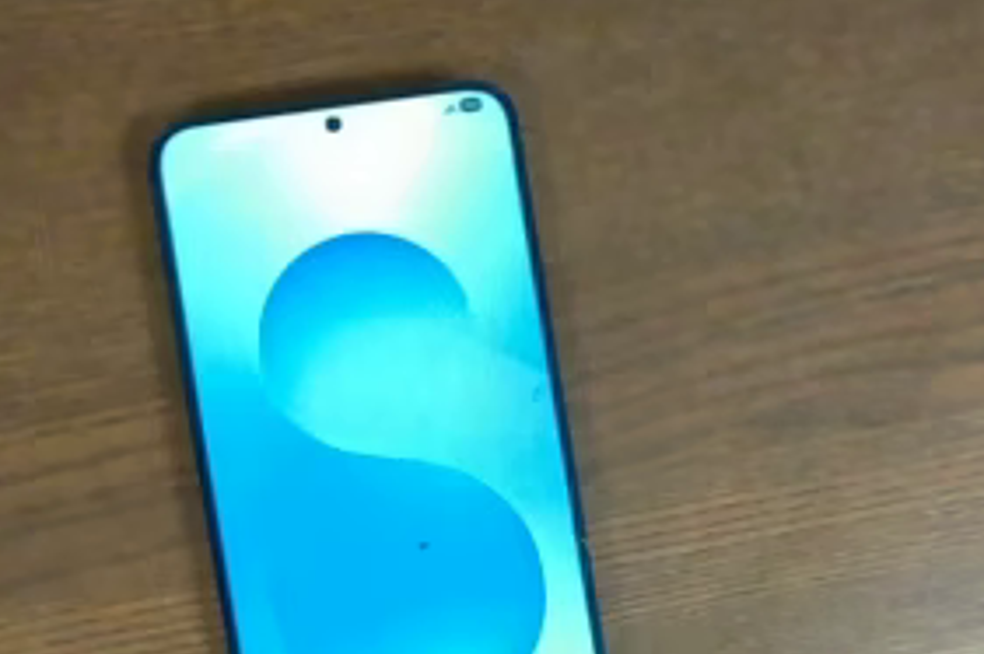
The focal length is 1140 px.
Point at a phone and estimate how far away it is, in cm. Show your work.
Location: (386, 466)
Edges: (212, 510), (568, 451)
Span in the image = √((568 - 212)² + (510 - 451)²) = 361 px
True span ≈ 7.4 cm
Depth = focal length × true span / span in the image = 1140 × 7.4 / 361 = 23.4 cm
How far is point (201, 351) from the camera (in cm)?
23.0
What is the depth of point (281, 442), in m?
0.23
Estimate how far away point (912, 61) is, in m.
0.26
